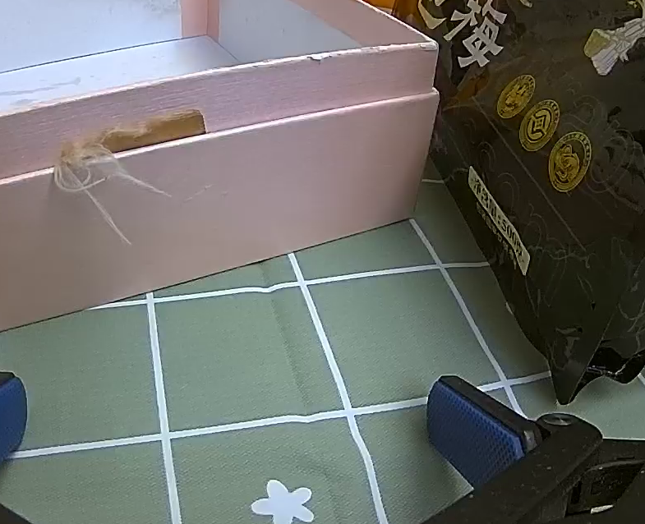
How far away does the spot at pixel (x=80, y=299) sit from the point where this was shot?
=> 7.4 inches or so.
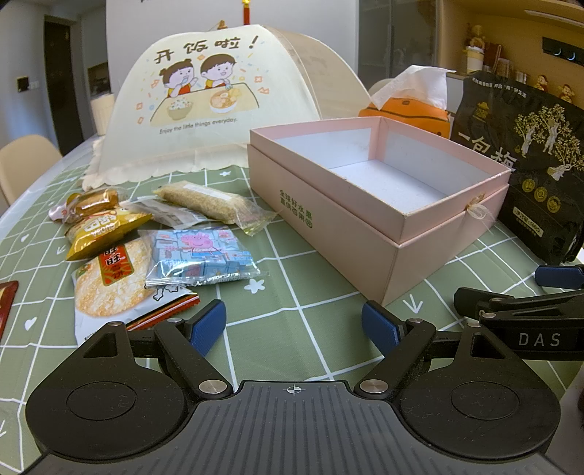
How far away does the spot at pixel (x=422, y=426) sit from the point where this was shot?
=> 1.7 inches or so.
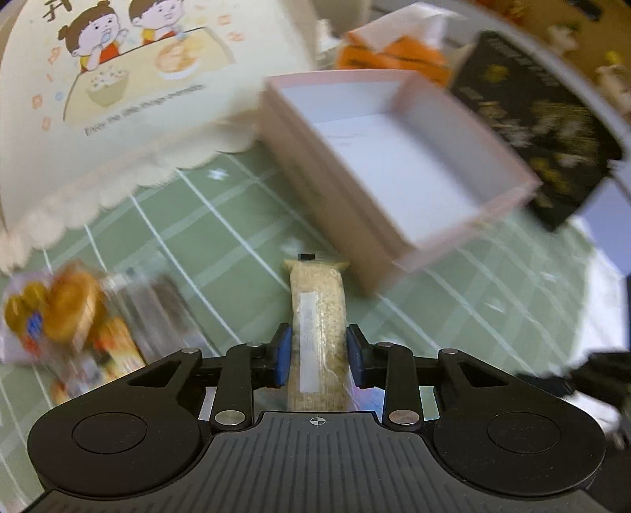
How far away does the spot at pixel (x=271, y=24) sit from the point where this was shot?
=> 8.7 inches or so.
